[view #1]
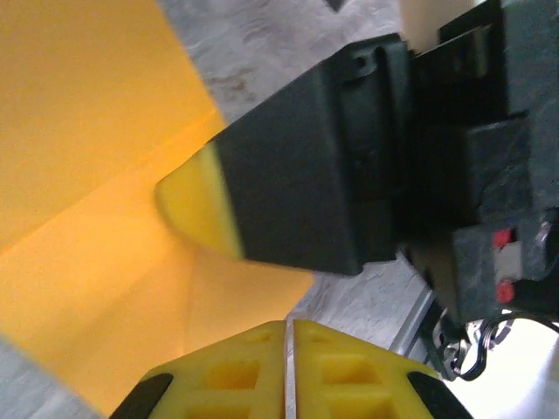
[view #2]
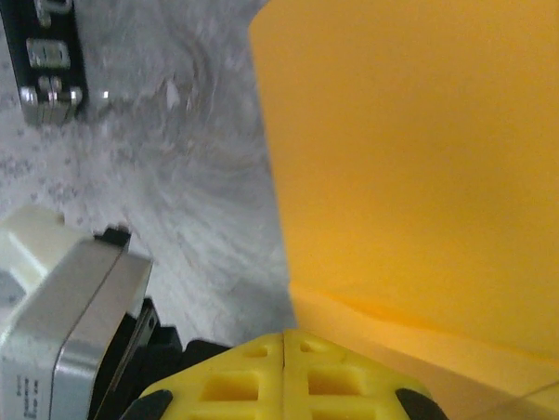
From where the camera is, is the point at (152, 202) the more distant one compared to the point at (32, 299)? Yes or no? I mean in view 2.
yes
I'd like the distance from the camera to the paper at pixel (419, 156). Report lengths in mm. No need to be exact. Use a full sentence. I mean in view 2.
Relative to the camera, the paper at pixel (419, 156) sits at a depth of 95 millimetres.
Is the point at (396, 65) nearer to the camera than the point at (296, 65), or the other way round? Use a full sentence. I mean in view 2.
Measured from the camera, the closer of the point at (296, 65) and the point at (396, 65) is the point at (396, 65).
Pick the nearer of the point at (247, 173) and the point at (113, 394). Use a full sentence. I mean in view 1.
Weighing the point at (247, 173) against the point at (113, 394) for camera distance, the nearer is the point at (247, 173).
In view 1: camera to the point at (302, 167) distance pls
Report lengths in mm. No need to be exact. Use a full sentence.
The distance between the camera and the point at (302, 167) comes out to 90 millimetres.
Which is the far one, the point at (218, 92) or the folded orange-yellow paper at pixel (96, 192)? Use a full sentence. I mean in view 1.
For the point at (218, 92) versus the folded orange-yellow paper at pixel (96, 192), the deeper object is the point at (218, 92).
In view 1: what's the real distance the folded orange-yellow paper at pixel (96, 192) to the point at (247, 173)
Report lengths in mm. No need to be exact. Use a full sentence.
The real-world distance between the folded orange-yellow paper at pixel (96, 192) and the point at (247, 173) is approximately 54 millimetres.
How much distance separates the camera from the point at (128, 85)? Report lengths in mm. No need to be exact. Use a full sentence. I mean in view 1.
The camera is separated from the point at (128, 85) by 114 millimetres.
